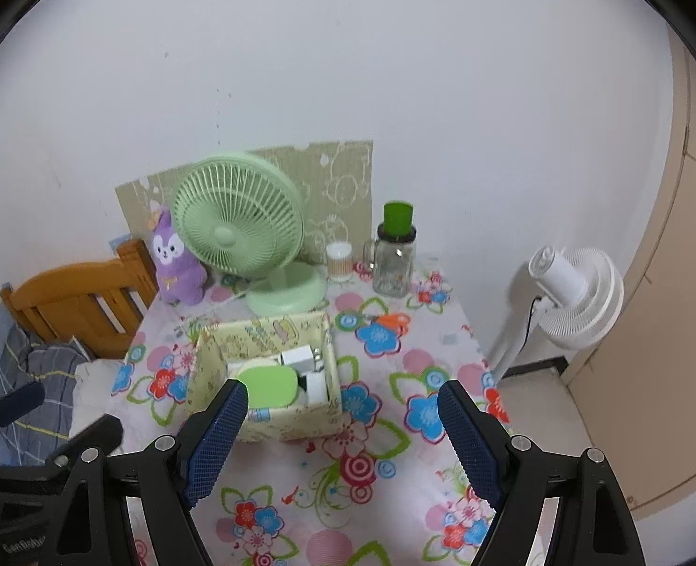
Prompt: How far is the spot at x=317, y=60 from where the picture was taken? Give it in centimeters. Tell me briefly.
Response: The range from the camera to the spot at x=317, y=60 is 41.0 centimeters.

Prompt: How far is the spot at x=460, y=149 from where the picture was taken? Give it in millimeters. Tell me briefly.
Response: The spot at x=460, y=149 has a depth from the camera of 539 millimeters.

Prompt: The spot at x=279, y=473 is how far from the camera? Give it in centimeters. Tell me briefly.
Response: The z-distance from the camera to the spot at x=279, y=473 is 31.6 centimeters.

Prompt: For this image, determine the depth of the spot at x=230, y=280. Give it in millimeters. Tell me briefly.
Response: From where the picture was taken, the spot at x=230, y=280 is about 652 millimeters away.

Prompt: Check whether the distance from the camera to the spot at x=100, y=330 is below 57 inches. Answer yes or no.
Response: yes

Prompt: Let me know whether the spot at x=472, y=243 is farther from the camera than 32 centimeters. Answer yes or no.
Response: yes

